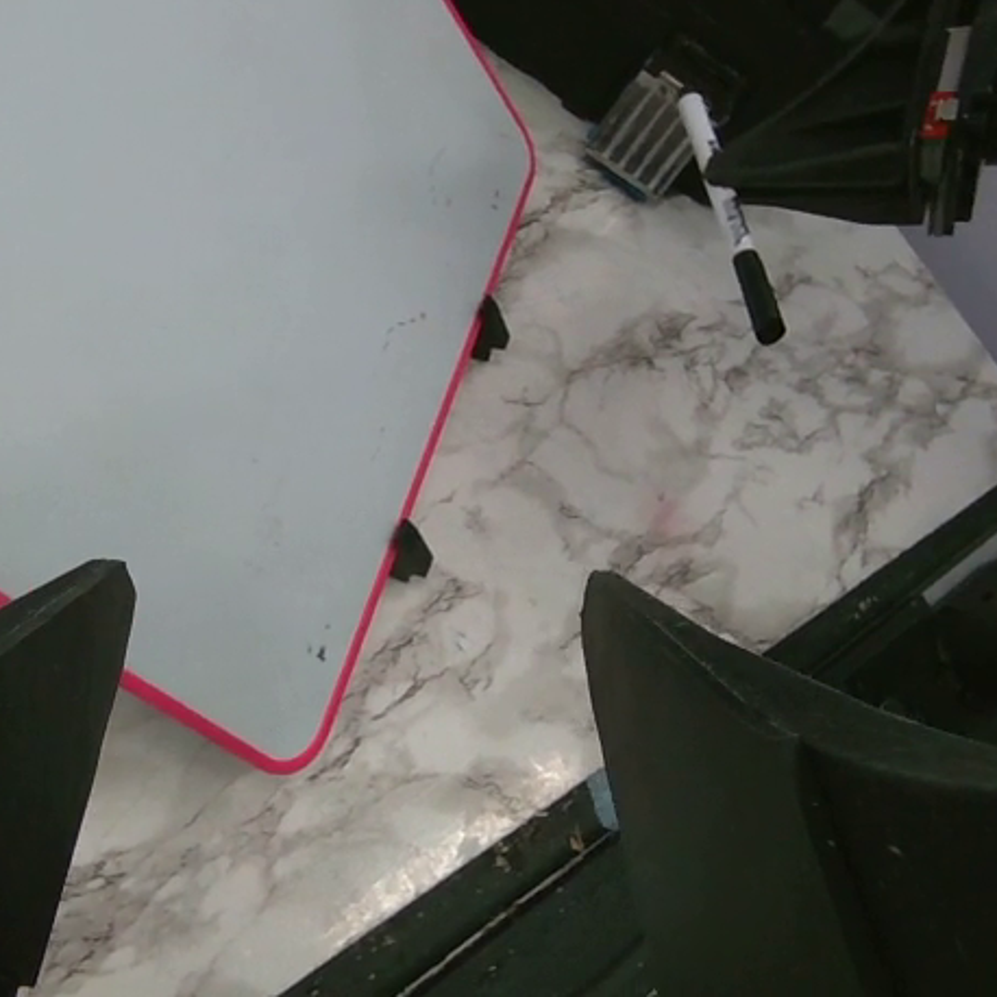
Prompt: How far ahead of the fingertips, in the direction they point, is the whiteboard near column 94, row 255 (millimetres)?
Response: Approx. 173 millimetres

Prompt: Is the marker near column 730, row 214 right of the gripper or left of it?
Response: Right

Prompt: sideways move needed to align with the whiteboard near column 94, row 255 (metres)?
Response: 0.095 metres left

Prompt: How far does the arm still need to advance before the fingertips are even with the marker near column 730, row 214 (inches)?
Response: Approx. 9.6 inches

